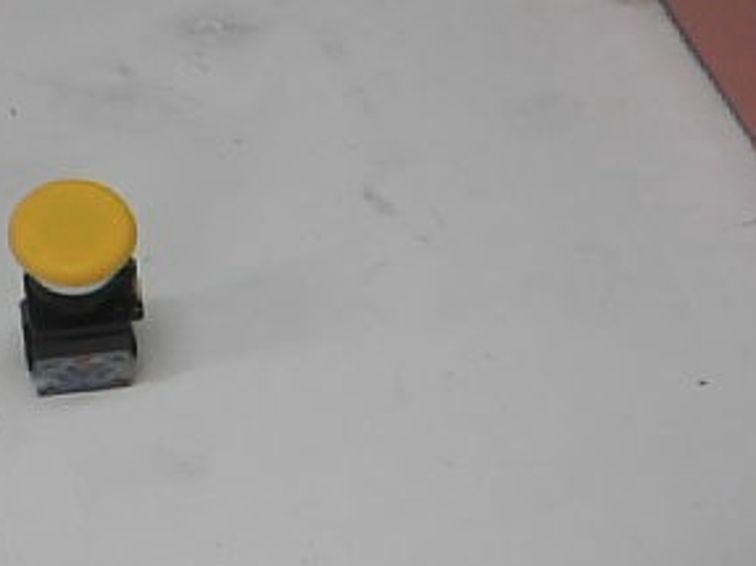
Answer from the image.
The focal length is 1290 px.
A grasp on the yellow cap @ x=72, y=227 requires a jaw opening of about 0.037 m.
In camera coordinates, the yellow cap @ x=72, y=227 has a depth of 0.382 m.
